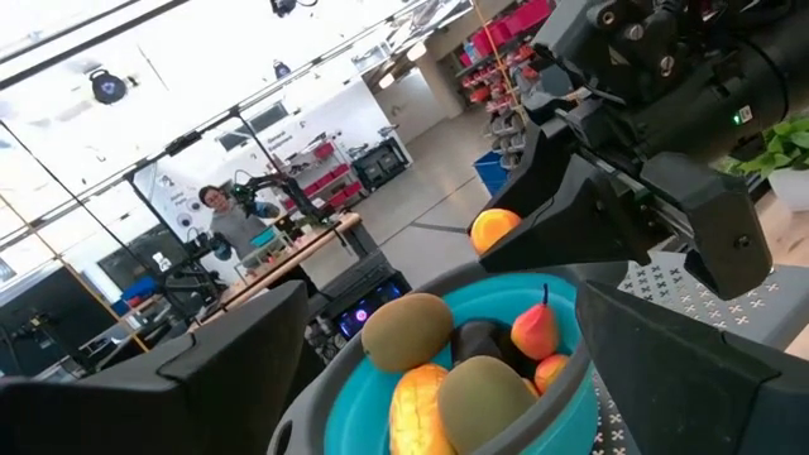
Input: I'm curious how long the fruit near (x=408, y=327) is. (Unit: inches) No need to be exact.
Output: 3
Input: Let's figure out how wide the fruit near (x=408, y=327) is. (Unit: inches) No need to be exact.
Output: 2
Input: How far does the camera sit from the bowl near (x=333, y=424), in inches? No need to be exact.
Output: 11
